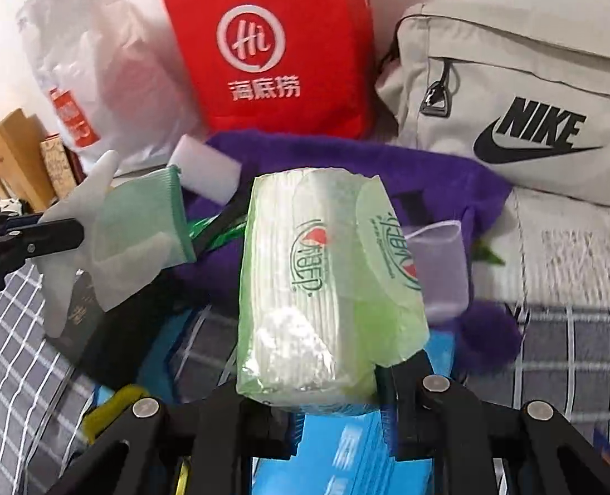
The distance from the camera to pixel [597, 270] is 232 mm.
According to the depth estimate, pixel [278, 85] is 370 mm from the camera.
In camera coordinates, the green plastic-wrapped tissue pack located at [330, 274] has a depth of 66 mm.
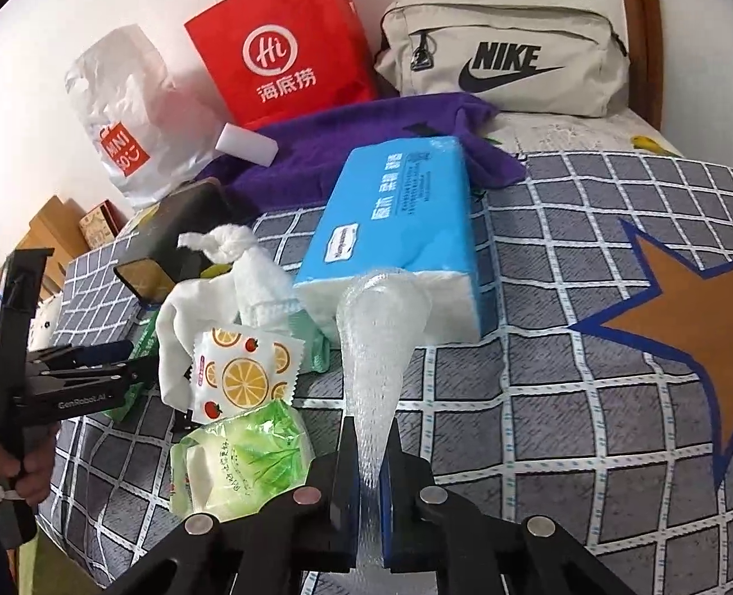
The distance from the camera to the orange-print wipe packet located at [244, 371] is 175 mm.
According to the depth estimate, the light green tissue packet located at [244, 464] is 148 mm from the camera.
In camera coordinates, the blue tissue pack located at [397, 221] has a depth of 175 mm.
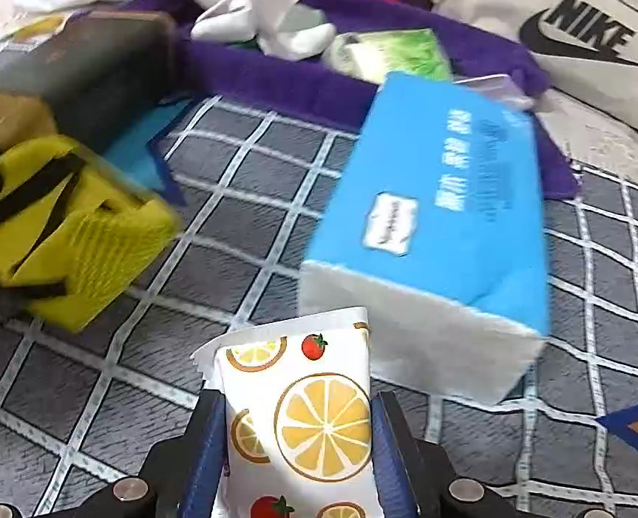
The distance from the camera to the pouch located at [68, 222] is 148 mm.
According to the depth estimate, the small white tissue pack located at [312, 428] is 110 mm from the camera.
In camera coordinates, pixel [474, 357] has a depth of 152 mm.
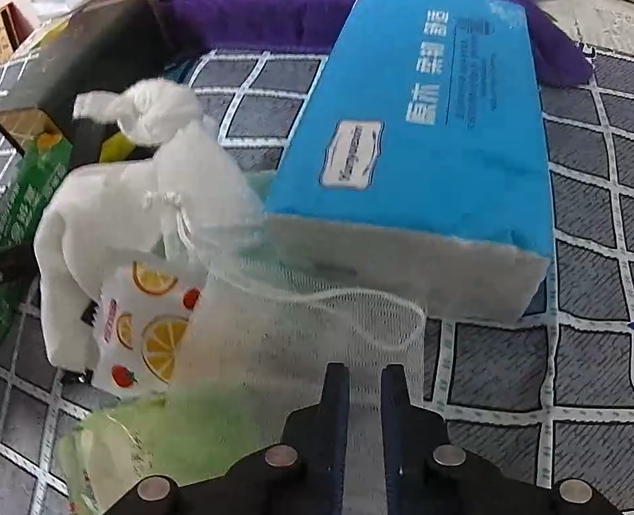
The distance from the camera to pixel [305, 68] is 239 mm.
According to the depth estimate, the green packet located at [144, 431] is 120 mm from the camera.
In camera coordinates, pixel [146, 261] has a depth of 133 mm.
